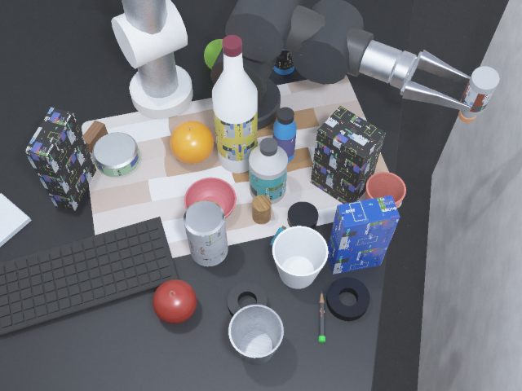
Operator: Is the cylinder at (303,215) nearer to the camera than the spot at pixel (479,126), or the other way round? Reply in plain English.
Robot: The cylinder at (303,215) is nearer.
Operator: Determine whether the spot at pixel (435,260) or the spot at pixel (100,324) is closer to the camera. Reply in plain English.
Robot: The spot at pixel (100,324) is closer.
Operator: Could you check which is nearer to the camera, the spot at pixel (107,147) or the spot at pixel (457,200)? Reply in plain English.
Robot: That's the spot at pixel (107,147).
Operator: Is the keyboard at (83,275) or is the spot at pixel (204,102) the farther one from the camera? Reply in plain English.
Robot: That would be the spot at pixel (204,102).
